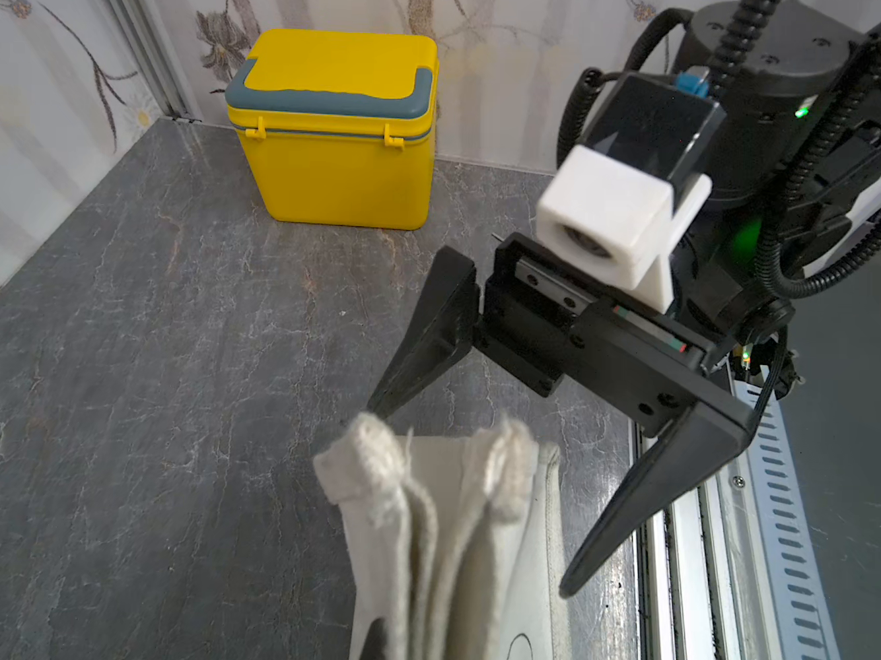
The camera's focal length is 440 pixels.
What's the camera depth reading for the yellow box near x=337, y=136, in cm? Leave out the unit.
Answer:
43.7
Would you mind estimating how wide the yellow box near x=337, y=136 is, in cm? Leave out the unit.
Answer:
20.0
